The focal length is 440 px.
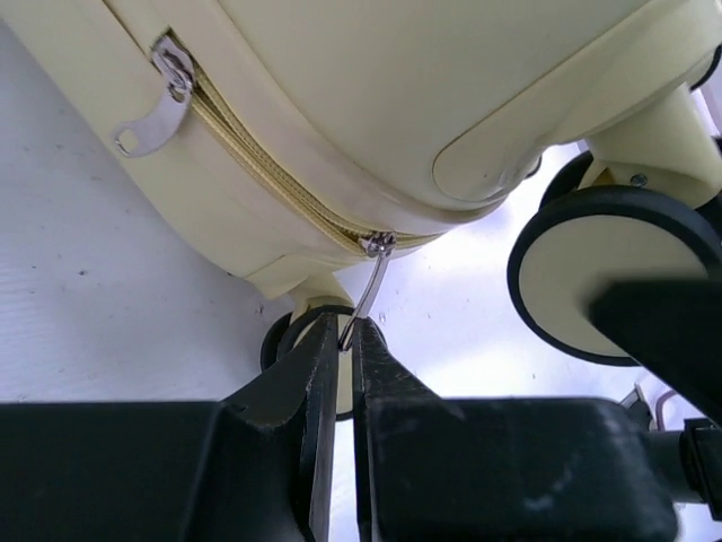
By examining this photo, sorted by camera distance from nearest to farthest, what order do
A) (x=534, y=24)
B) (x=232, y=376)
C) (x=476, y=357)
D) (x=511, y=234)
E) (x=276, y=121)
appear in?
(x=534, y=24)
(x=276, y=121)
(x=232, y=376)
(x=476, y=357)
(x=511, y=234)

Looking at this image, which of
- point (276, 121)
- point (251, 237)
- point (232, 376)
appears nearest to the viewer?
point (276, 121)

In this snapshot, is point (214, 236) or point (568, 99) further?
point (214, 236)

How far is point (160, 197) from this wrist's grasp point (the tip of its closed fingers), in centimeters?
9.2

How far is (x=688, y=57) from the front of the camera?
0.09m

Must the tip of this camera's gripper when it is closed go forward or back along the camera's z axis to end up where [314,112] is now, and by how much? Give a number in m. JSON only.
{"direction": "back", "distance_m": 0.034}

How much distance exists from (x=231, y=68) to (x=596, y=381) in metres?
0.48

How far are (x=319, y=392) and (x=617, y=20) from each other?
0.10m

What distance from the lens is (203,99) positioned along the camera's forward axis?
5.02 inches

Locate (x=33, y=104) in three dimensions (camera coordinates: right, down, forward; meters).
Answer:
(-0.155, -0.081, 0.204)

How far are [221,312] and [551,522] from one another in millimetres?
221

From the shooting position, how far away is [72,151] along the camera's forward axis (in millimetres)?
209

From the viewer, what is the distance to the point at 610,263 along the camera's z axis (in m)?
0.12

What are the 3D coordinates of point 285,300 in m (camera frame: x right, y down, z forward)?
(-0.046, 0.014, 0.258)

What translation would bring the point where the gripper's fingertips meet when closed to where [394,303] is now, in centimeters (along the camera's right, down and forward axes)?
(2.7, 0.2, 16.3)

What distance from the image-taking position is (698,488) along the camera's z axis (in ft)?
1.22

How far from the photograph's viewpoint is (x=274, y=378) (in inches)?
3.60

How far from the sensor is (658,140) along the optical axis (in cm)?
10.5

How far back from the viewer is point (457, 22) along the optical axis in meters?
0.09

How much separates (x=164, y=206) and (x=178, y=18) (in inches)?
3.17

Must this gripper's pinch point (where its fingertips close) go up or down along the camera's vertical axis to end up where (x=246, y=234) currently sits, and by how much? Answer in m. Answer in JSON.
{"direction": "up", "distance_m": 0.033}

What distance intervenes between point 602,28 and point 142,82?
12.5cm

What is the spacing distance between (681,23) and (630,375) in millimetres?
523

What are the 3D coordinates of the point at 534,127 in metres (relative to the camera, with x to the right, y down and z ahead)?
(0.041, -0.037, 0.107)

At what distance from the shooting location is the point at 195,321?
222 mm

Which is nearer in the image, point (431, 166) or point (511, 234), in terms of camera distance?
point (431, 166)

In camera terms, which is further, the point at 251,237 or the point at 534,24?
the point at 251,237
